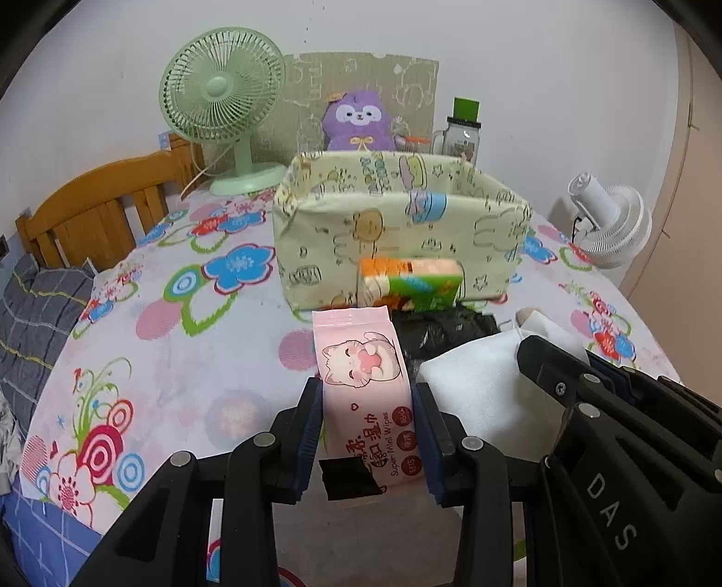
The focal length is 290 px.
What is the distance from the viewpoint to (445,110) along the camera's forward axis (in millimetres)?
567

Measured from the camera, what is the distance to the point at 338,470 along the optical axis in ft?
0.307

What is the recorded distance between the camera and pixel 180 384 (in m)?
0.172

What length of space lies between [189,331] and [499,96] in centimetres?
80.0

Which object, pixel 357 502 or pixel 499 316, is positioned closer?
pixel 357 502

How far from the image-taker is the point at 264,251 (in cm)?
31.0

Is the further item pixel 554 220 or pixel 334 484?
pixel 554 220

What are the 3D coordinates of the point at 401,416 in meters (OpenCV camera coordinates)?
(0.016, 0.050, 0.107)

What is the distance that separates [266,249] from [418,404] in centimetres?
26.8

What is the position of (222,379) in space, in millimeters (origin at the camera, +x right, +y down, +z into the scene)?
(-99, 59, 179)

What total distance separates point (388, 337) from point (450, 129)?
20.94 inches

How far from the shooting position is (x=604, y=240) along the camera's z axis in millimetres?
559

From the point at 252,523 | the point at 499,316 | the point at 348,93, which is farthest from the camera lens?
the point at 348,93

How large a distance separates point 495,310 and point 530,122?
678 millimetres

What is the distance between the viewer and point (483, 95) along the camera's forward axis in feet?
1.758

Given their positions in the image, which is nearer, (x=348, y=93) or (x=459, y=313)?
(x=459, y=313)

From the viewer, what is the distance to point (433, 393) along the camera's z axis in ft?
0.364

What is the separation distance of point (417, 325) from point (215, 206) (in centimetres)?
42.7

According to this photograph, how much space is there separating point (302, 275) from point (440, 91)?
61.8 cm

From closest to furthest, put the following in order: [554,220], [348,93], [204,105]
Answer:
1. [204,105]
2. [348,93]
3. [554,220]

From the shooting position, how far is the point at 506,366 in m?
0.110

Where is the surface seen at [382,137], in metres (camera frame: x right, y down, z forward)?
(0.042, -0.311, 0.507)

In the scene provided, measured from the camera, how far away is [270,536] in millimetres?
42
